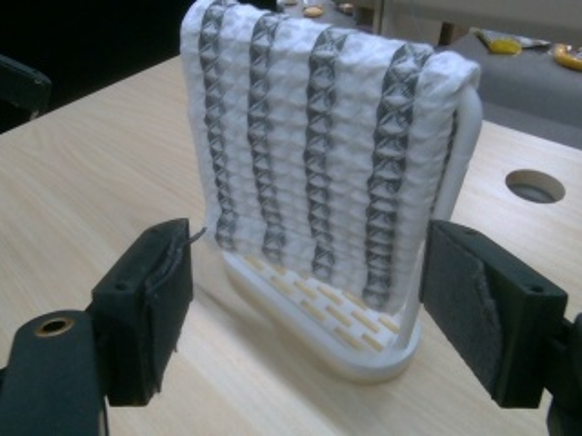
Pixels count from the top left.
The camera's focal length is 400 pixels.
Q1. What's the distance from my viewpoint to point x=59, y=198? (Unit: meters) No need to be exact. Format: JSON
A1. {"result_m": 0.39}

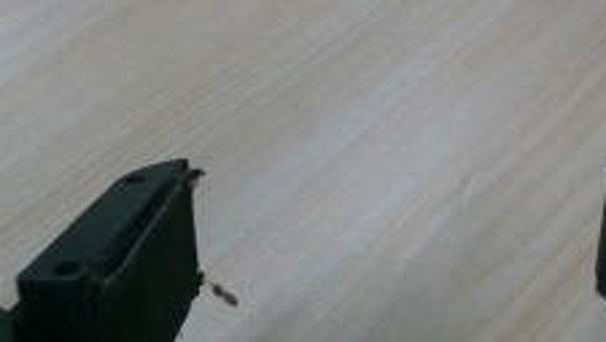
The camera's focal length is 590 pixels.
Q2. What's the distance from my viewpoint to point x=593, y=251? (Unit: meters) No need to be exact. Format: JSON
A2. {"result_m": 0.13}

